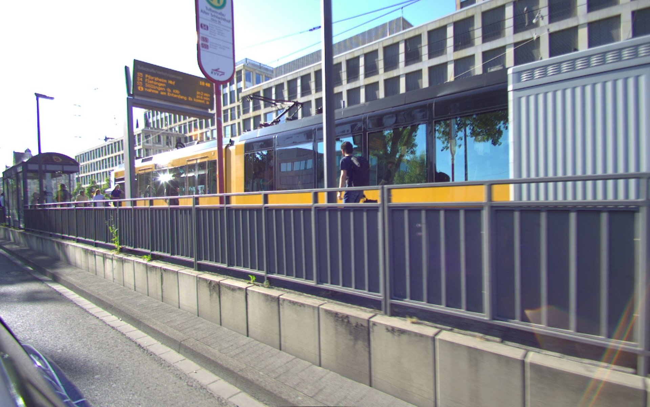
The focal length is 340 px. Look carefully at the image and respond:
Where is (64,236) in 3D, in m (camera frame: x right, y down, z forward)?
(-6.55, 0.86, 8.67)

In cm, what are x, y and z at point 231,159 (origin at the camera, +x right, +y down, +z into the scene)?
(-309, -147, 1185)

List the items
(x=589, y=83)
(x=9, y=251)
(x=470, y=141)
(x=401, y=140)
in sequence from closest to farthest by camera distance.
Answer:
(x=589, y=83) → (x=470, y=141) → (x=401, y=140) → (x=9, y=251)

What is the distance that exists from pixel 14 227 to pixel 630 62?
62.8ft

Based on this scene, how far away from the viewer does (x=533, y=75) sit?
6.98 ft

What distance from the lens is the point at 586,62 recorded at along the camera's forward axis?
76.7 inches

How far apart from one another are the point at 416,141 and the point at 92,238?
8.47 m

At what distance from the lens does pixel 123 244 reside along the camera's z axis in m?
6.10

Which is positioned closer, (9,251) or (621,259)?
(621,259)

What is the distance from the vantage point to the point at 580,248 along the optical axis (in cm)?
177

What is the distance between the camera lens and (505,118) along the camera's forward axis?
8.35 metres

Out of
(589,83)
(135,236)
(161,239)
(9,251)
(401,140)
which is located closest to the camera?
(589,83)

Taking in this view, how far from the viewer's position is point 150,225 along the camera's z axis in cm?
526

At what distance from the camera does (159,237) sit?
200 inches

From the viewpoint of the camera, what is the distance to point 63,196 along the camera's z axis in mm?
14579

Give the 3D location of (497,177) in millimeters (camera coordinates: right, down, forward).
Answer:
(3290, -453, 6262)

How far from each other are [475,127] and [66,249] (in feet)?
34.6

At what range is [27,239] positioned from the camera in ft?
37.8

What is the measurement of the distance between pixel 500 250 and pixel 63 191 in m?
17.4

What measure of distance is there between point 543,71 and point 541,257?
110cm

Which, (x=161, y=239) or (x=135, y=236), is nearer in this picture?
(x=161, y=239)

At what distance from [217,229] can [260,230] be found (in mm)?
797

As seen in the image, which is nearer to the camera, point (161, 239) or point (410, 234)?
point (410, 234)
